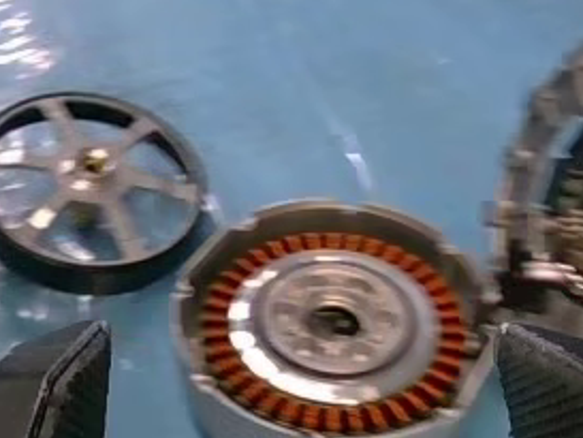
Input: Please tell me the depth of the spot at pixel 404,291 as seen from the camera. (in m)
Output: 0.243
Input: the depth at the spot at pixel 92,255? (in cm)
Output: 29.1
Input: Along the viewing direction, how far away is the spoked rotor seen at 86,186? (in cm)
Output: 29.4
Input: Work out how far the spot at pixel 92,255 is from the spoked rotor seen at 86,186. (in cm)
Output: 2.4
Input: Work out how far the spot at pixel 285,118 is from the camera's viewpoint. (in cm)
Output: 36.0
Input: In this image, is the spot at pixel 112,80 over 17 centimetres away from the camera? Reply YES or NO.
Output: YES
